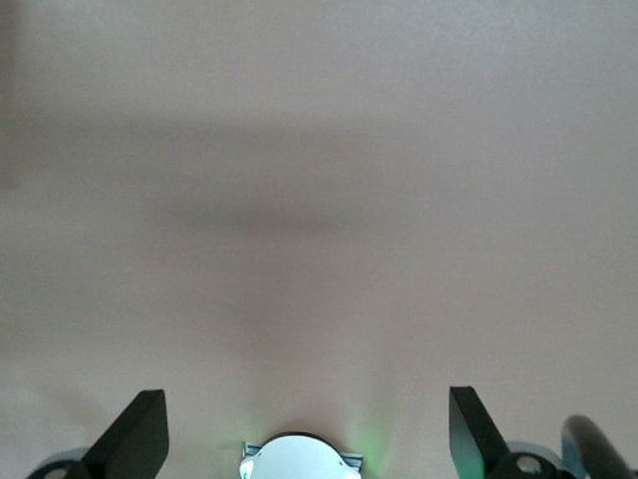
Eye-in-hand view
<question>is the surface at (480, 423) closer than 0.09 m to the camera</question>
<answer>no</answer>
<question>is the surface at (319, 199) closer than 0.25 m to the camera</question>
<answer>no</answer>
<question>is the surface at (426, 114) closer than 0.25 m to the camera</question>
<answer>no</answer>
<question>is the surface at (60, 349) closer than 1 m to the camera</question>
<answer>yes</answer>
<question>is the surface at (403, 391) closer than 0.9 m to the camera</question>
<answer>yes</answer>
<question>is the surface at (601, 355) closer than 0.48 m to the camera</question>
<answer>no</answer>
